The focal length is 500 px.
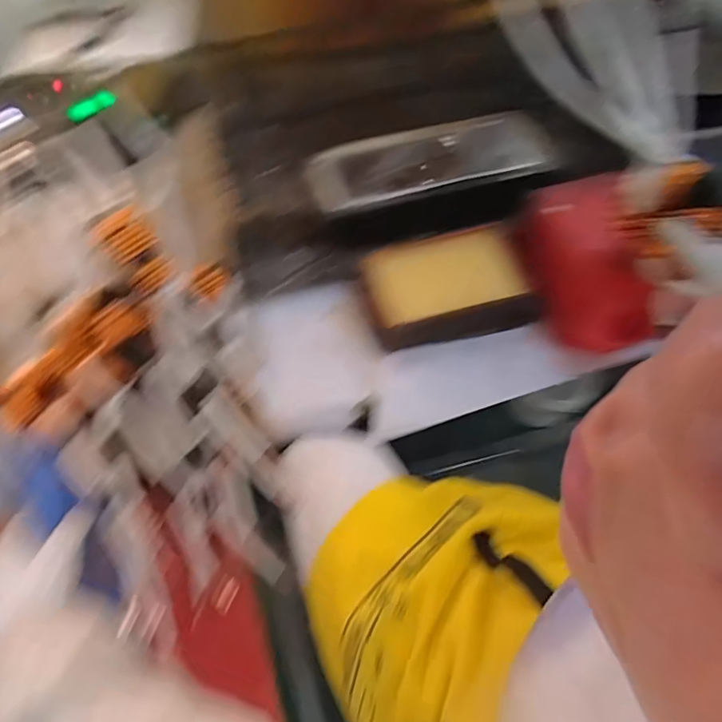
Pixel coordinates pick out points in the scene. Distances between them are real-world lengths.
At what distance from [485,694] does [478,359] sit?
0.404 metres

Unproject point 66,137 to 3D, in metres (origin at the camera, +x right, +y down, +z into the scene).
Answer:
(-0.423, -0.321, 0.714)

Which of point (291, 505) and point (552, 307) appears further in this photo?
point (552, 307)

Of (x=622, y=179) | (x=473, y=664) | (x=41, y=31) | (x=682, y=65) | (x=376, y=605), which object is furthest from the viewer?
(x=682, y=65)

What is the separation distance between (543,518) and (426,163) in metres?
0.501

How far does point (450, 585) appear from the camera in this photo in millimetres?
502

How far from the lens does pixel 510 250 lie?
67.6 cm

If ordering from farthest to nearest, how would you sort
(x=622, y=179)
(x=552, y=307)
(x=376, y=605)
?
(x=552, y=307) > (x=622, y=179) > (x=376, y=605)

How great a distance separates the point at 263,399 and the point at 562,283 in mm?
408

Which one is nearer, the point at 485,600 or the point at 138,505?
the point at 485,600

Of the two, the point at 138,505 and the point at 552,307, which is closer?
the point at 138,505

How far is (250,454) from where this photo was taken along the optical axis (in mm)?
581

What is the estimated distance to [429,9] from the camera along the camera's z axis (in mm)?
1047

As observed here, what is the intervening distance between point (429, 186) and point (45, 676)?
2.211 ft

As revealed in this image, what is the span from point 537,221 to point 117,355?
55.4 cm

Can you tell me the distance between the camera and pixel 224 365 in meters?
0.593

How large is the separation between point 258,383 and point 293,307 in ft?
0.491

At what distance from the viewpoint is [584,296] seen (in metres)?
0.618

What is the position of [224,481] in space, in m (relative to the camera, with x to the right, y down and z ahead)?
(-0.168, 0.148, 0.611)

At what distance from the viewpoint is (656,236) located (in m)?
0.527

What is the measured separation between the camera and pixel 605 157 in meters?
0.677

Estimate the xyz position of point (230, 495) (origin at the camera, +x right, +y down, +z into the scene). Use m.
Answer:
(-0.161, 0.166, 0.613)

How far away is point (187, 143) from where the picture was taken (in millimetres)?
876
